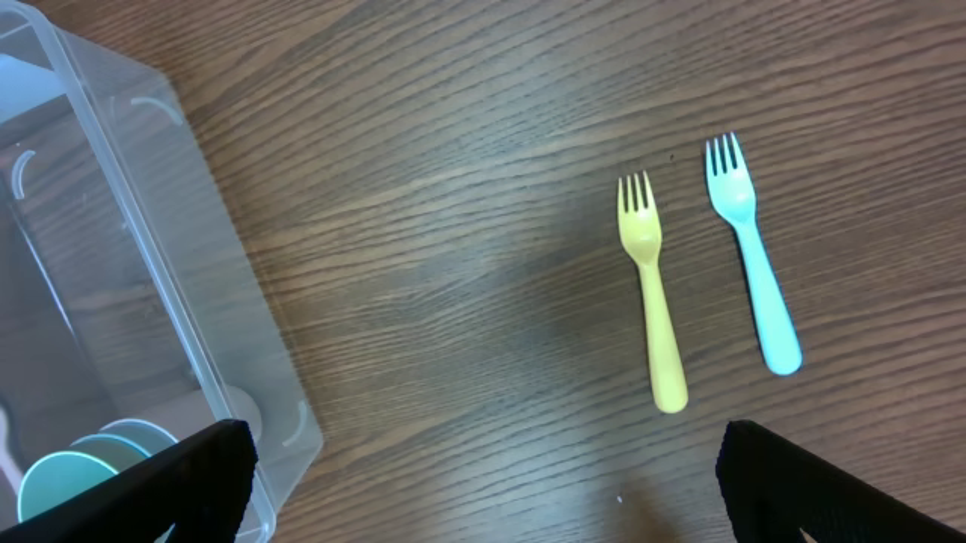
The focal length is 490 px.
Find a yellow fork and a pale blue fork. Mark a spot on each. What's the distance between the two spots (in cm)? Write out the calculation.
Yellow fork: at (639, 223), depth ~ 30.9 cm
Pale blue fork: at (726, 168), depth ~ 29.9 cm
Offset across the image ~ 6.1 cm
Depth offset = 30.9 - 29.9 = 1.0 cm
Total distance = sqrt(offset across the image**2 + depth offset**2) = sqrt(6.1**2 + 1.0**2) = 6.2 cm
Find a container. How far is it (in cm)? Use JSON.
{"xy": [139, 326], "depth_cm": 37.1}
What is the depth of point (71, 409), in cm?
38.9
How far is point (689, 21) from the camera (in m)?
0.295
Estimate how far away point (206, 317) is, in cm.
27.5
